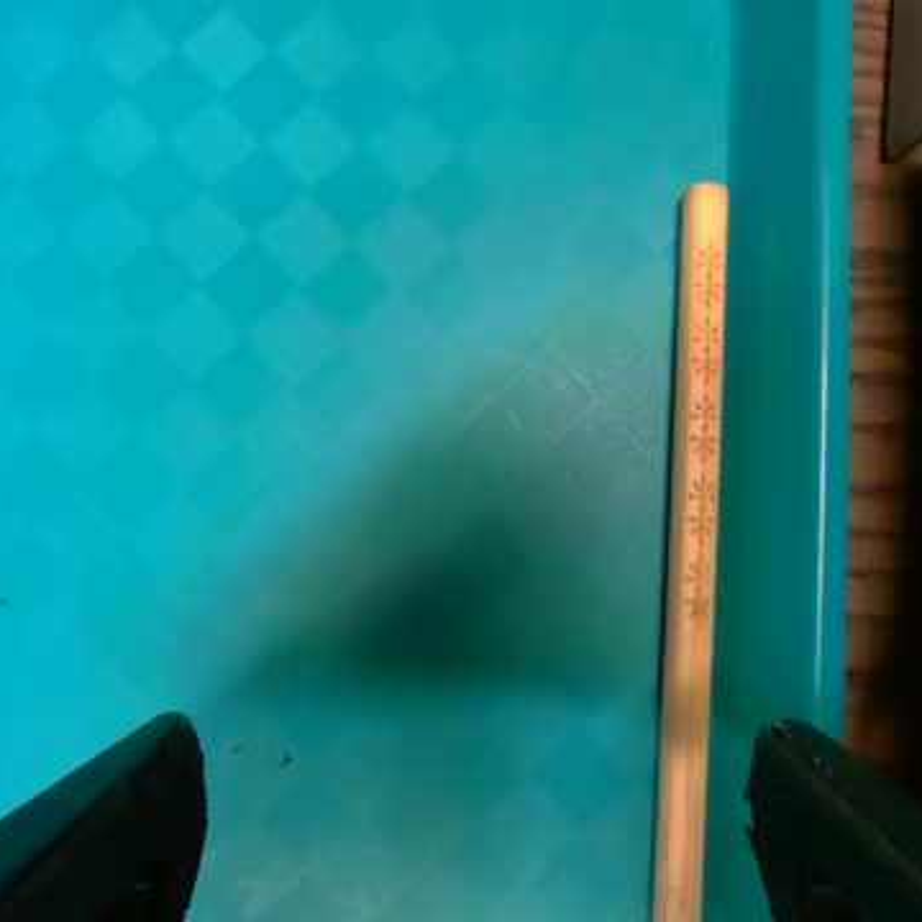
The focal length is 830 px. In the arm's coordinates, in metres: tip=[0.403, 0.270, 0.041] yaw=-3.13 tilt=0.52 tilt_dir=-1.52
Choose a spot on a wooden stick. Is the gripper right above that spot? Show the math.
Wooden stick: at (697, 431)
Where the gripper would land: (482, 694)
Gap right in the picture ≈ 0.034 m
Gap up in the picture ≈ 0.043 m
Picture right, in the arm's axes = (cos(yaw), sin(yaw)) = (cos(-3.13), sin(-3.13)) = (-1.000, -0.012)
Picture up, in the arm's axes = (-sin(yaw), cos(yaw)) = (0.012, -1.000)
Move = gap right × picture right + gap up × picture up = 0.034 × (-1.000, -0.012) + 0.043 × (0.012, -1.000) = (-0.033, -0.043) m
Target = tip + move = (0.403, 0.270) + (-0.033, -0.043) = (0.370, 0.227) m
Distance to move = √((-0.033)² + (-0.043)²) = 0.054 m
Lined up (within 0.02 m)? 0.054 ≥ 0.02, so no
